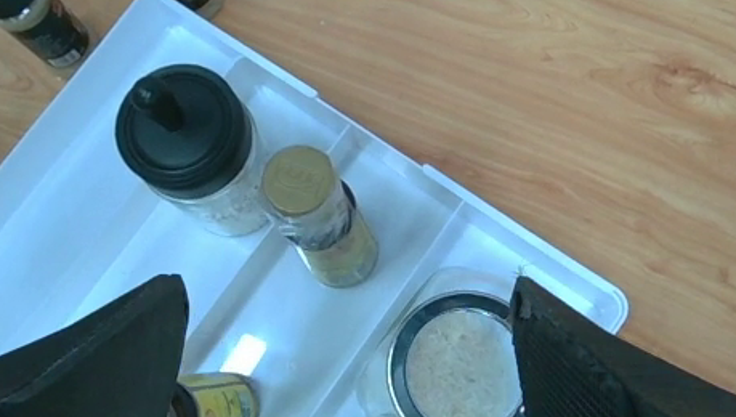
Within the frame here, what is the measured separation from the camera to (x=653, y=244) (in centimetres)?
40.7

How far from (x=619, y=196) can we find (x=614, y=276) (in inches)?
1.93

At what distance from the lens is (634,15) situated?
17.48 inches

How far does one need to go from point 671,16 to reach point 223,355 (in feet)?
1.153

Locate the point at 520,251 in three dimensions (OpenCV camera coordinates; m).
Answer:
(0.087, 0.024, 0.396)

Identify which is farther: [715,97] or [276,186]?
[715,97]

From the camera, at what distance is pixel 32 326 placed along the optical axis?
1.389ft

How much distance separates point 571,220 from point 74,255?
30.8cm

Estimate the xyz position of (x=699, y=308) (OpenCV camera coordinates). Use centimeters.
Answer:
(19.1, 5.8, 39.6)

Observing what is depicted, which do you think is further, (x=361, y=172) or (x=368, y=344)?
(x=361, y=172)

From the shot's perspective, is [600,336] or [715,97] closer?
[600,336]

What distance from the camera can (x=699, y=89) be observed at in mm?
428

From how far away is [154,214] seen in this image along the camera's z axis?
1.422ft

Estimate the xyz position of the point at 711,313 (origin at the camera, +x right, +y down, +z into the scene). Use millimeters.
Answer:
(197, 60, 395)

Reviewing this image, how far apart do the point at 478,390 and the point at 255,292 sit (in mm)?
168

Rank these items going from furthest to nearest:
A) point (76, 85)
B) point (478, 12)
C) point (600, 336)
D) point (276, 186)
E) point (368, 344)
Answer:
point (478, 12)
point (76, 85)
point (368, 344)
point (276, 186)
point (600, 336)

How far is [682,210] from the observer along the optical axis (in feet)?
1.347

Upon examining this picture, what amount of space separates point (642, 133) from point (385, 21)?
17.9 cm

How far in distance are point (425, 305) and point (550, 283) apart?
128 millimetres

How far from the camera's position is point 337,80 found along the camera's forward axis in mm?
450

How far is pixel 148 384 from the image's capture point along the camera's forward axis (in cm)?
12.8

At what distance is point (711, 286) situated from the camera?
39.9cm

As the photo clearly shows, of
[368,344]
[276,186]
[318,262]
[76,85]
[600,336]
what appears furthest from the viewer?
[76,85]
